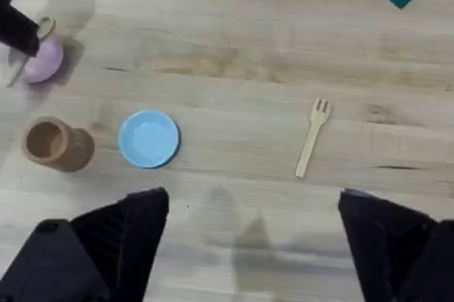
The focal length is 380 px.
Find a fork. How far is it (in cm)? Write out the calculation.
Position in the image: (311, 137)
Edges: (303, 177), (324, 99)
Size in pixels = sqrt((324 - 303)^2 + (177 - 99)^2) = 81 px
True size ≈ 11.0 cm
Depth = focal length * true size / size in pixels = 380 * 11.0 / 81 = 51.6 cm
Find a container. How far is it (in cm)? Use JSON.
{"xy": [56, 143], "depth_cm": 48.0}
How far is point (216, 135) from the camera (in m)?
0.502
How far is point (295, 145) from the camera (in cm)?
49.8
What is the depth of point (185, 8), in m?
0.538
